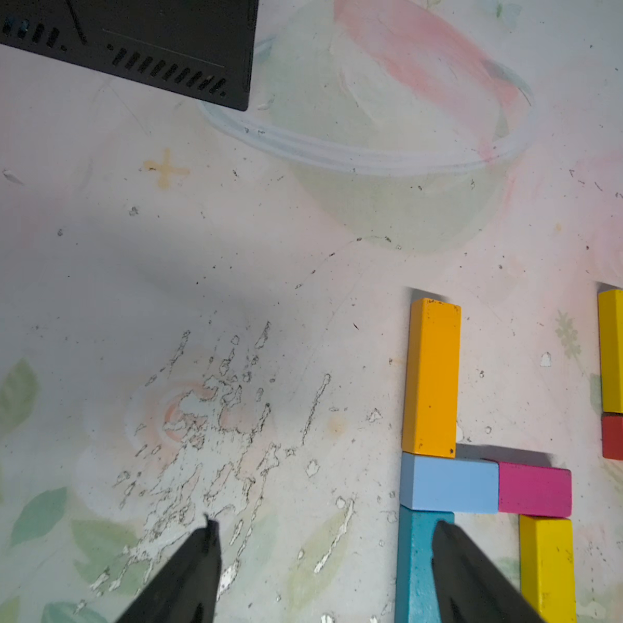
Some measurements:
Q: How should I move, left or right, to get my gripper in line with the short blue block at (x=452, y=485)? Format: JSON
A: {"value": "right"}
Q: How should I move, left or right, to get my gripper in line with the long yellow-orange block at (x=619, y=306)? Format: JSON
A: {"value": "right"}
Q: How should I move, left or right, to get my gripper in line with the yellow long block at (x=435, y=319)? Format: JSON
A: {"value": "right"}
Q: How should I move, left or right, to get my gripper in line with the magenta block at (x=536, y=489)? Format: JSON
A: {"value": "right"}
